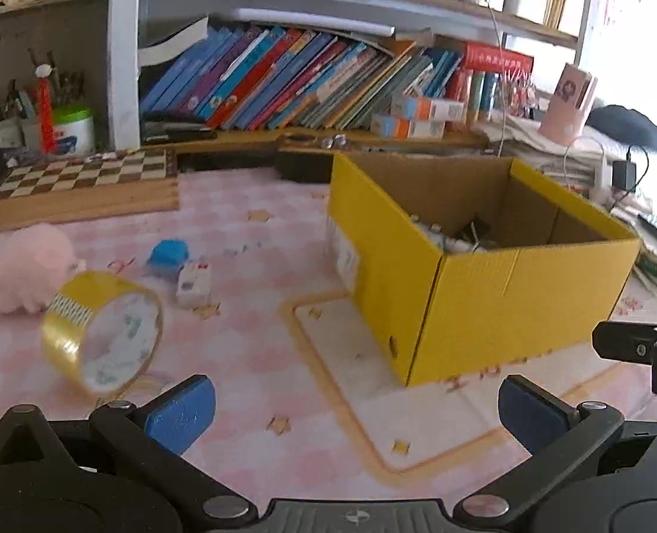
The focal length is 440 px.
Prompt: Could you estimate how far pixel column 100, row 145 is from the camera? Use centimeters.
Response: 71.0

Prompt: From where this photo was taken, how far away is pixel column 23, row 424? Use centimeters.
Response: 7.5

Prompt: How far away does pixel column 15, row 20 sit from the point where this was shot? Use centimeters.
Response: 64.9

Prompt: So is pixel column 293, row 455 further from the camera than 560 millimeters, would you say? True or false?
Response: False

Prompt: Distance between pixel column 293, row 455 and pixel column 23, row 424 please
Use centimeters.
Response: 22.0

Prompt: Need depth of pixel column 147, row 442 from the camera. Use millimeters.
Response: 78

